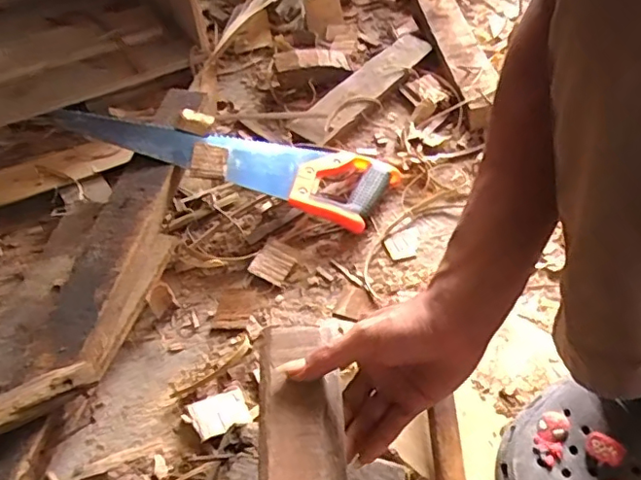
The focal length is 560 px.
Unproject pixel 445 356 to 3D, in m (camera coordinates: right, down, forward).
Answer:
(0.088, 0.081, 0.393)

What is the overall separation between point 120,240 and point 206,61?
44.2cm

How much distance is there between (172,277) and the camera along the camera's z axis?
67.5 cm

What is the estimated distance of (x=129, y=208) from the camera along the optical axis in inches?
25.12

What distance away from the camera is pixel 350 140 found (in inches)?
32.49

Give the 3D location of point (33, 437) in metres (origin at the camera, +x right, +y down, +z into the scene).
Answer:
(-0.240, 0.165, 0.472)

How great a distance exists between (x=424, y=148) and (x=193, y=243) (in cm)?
35.7

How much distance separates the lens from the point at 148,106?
91.0 cm

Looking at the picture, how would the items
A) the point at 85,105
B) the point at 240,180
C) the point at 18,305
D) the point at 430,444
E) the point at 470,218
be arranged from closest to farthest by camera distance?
the point at 470,218
the point at 430,444
the point at 18,305
the point at 240,180
the point at 85,105

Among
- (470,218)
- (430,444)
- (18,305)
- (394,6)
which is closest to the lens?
(470,218)

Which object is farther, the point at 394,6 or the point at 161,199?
the point at 394,6

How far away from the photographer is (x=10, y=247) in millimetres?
723

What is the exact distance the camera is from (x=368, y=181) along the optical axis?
735 millimetres

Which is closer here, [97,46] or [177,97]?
[177,97]

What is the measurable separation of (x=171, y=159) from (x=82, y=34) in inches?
17.04

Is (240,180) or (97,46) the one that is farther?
(97,46)

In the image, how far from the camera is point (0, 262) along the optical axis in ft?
2.289

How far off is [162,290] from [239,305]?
0.089 metres

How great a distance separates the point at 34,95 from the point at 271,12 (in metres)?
0.446

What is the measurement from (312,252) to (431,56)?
18.07 inches

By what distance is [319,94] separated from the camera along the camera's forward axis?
2.927 feet

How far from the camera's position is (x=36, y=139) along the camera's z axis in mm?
843

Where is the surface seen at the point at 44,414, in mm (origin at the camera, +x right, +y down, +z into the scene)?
(-233, 147, 476)
